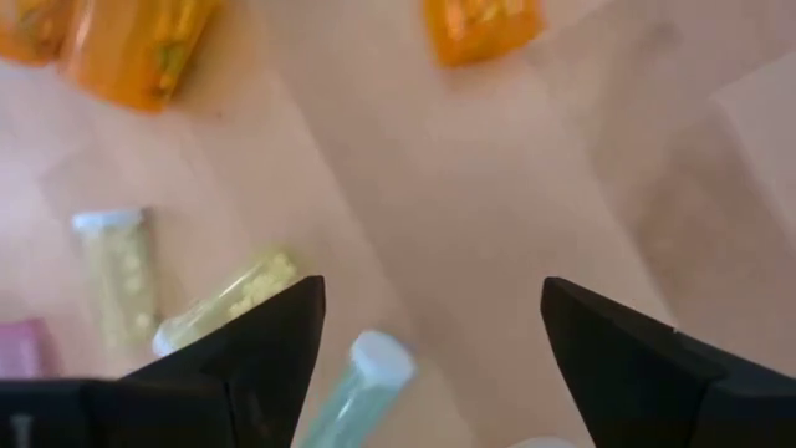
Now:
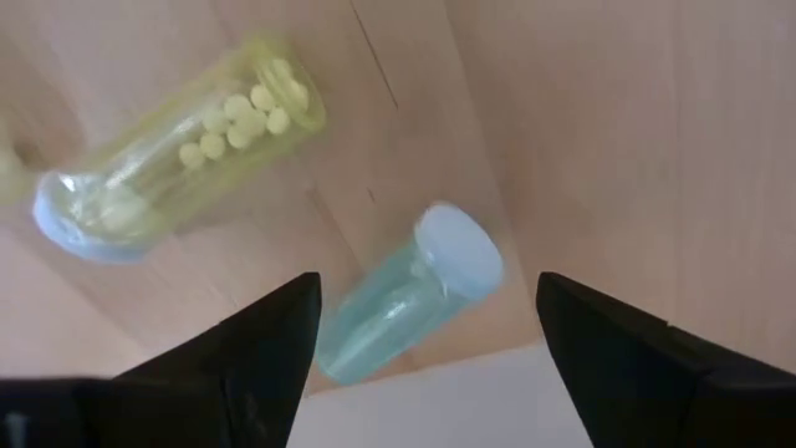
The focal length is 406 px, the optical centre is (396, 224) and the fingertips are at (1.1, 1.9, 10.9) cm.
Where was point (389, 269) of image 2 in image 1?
[339, 391]
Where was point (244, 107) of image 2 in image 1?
[262, 281]
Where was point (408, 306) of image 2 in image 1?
[352, 404]
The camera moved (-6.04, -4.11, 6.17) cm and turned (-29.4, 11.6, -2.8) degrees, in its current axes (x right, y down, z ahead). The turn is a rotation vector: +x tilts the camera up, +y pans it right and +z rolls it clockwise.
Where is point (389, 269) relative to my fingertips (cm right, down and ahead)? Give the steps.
Match in image 1: (339, 391)
Lens distortion: small
With the camera's turn undone = (339, 391) rotated by (29.4, -11.6, 2.8) degrees = (254, 171)
Parallax in x = 254 - 389 = -135 px
Pixels from centre = 254 - 396 = -142 px
Depth = (focal length * move right - pixels from centre * move ahead) / parallax = (406 * (-6.04) - (-142) * 6.17) / (-135) = (-2452.24 - (-876.14)) / (-135) = -1576.1 / (-135) = 11.7 cm
Right of the camera = (x - centre x) * depth / focal length = (389 - 396) * 11.7 / 406 = -0.2 cm
Down from the camera = (y - centre y) * depth / focal length = (269 - 224) * 11.7 / 406 = 1.3 cm
From the fingertips = (right, down, depth) - fingertips = (-0.2, 1.3, 11.7) - (1.1, 1.9, 10.9) = (-1.3, -0.6, 0.8) cm
Would closing now pinch that exact spot? maybe
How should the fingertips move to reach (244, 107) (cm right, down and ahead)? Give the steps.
Match in image 1: (262, 281)
Lens distortion: small
With the camera's turn undone = (262, 281) rotated by (29.4, -11.6, 2.8) degrees = (150, 48)
Parallax in x = 150 - 244 = -94 px
Pixels from centre = 150 - 396 = -246 px
Depth = (focal length * move right - pixels from centre * move ahead) / parallax = (406 * (-6.04) - (-246) * 6.17) / (-94) = (-2452.24 - (-1517.82)) / (-94) = -934.42 / (-94) = 9.9 cm
Right of the camera = (x - centre x) * depth / focal length = (244 - 396) * 9.9 / 406 = -3.7 cm
Down from the camera = (y - centre y) * depth / focal length = (107 - 224) * 9.9 / 406 = -2.9 cm
From the fingertips = (right, down, depth) - fingertips = (-3.7, -2.9, 9.9) - (1.1, 1.9, 10.9) = (-4.8, -4.8, -1.0) cm
Would closing now pinch that exact spot? no
